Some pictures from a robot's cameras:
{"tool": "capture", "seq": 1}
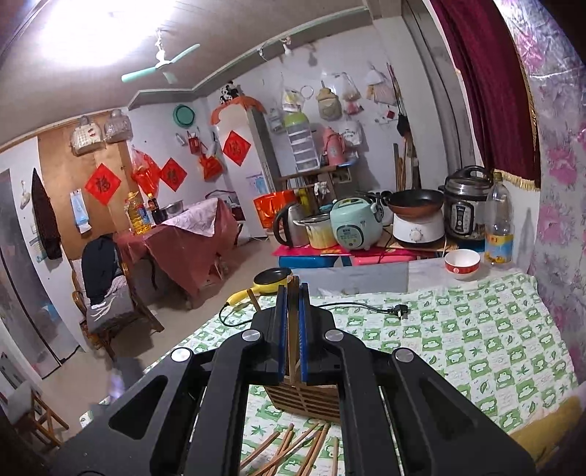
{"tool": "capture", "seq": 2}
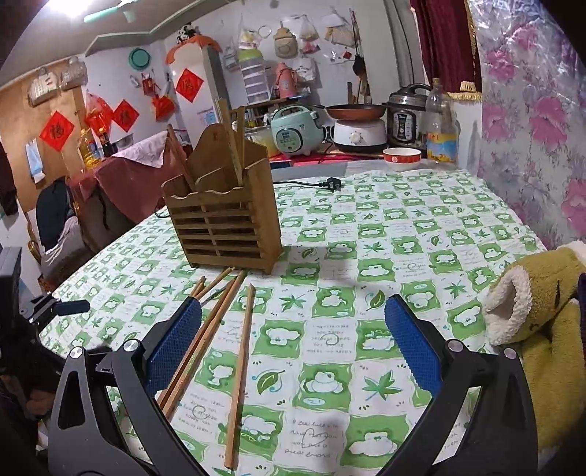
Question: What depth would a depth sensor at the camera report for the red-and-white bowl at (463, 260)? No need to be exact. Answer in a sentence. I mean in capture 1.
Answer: Relative to the camera, the red-and-white bowl at (463, 260) sits at a depth of 0.5 m.

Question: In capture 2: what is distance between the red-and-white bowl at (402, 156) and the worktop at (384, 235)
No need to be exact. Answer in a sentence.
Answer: The vector from the red-and-white bowl at (402, 156) to the worktop at (384, 235) has a length of 0.4 m.

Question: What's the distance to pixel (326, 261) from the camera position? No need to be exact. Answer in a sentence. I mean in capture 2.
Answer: Relative to the camera, pixel (326, 261) sits at a depth of 0.3 m.

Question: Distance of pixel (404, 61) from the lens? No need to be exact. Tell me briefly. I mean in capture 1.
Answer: The camera sees pixel (404, 61) at a depth of 1.4 m.

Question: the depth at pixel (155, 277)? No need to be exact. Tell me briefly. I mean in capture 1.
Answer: Pixel (155, 277) is at a depth of 2.0 m.

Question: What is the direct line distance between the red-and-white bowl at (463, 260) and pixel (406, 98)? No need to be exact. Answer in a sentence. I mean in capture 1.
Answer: The real-world distance between the red-and-white bowl at (463, 260) and pixel (406, 98) is approximately 1.8 m.

